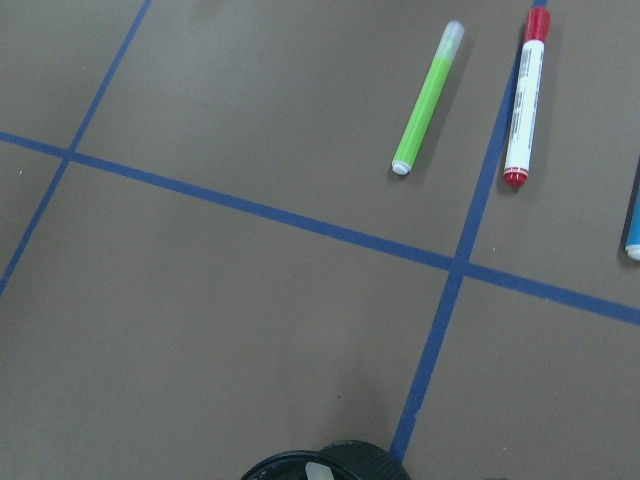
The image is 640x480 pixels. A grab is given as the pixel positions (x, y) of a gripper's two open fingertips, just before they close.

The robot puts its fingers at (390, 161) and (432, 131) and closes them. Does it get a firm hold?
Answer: No

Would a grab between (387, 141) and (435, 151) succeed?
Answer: Yes

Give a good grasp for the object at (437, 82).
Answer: [[405, 101], [450, 109]]

